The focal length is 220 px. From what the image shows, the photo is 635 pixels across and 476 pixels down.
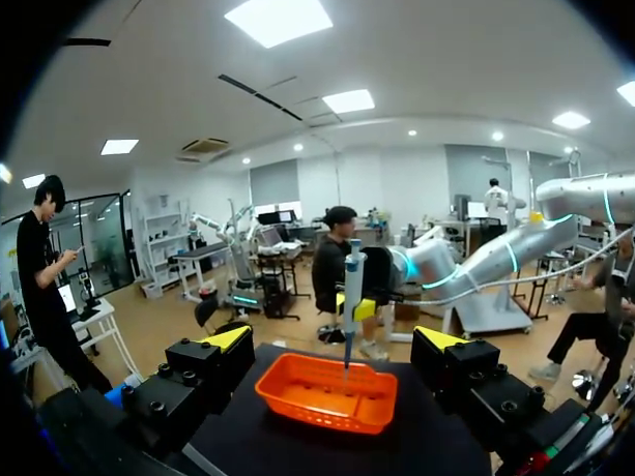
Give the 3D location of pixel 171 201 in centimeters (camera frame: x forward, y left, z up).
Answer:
(399.0, 318.9, 83.9)

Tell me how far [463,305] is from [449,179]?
137.20 inches

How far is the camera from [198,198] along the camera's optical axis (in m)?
4.669

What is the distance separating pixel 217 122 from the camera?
8.679 feet

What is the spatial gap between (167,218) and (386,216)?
4.586 m

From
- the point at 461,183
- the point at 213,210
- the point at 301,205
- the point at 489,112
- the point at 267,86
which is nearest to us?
the point at 267,86

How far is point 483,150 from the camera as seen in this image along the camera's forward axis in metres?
3.791

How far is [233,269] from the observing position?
402.4 cm

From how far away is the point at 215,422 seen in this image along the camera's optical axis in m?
0.339

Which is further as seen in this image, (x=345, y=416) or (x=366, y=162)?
(x=366, y=162)

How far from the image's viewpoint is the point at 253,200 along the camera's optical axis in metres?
6.279

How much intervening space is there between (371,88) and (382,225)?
2.441 metres

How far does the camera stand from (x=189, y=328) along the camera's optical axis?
7.060ft

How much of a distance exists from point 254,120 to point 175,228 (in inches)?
113.59

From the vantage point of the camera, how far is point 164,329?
2067mm

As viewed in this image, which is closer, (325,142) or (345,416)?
(345,416)

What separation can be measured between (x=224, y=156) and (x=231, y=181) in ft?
5.242

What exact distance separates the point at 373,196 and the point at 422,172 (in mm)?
1299

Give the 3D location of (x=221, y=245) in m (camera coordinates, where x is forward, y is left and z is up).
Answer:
(3.383, 1.588, -0.113)

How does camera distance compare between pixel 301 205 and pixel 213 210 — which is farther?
pixel 301 205

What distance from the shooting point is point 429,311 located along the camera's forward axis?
2.051 meters

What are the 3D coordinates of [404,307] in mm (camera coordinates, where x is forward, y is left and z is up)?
(2013, -872, -701)

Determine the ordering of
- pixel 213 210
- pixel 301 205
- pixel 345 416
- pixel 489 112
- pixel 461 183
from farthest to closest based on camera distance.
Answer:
pixel 301 205 → pixel 213 210 → pixel 461 183 → pixel 489 112 → pixel 345 416
